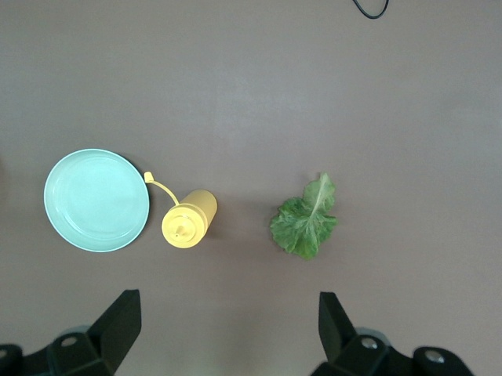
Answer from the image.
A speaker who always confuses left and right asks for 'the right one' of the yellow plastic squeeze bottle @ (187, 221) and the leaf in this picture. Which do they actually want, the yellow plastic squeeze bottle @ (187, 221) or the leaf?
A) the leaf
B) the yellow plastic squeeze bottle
B) the yellow plastic squeeze bottle
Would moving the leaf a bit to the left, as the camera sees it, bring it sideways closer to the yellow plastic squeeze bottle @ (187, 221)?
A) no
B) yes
B) yes
